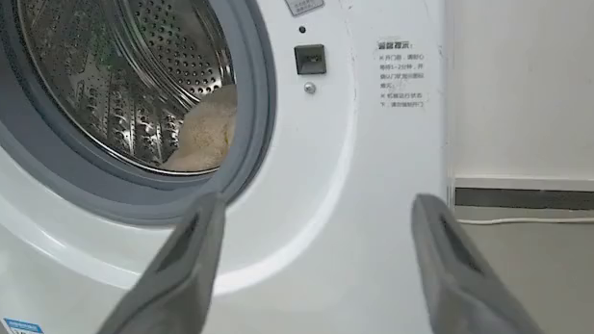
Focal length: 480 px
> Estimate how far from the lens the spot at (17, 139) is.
49.5 cm
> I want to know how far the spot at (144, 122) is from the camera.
69.6 cm
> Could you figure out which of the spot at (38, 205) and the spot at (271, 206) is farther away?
the spot at (38, 205)
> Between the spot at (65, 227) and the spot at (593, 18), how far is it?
81.9 cm
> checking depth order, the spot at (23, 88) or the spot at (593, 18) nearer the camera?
the spot at (23, 88)
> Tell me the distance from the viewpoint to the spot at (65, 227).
54.1 cm
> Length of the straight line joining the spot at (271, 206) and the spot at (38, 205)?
29.4 cm
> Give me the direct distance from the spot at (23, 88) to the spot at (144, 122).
18.7 cm
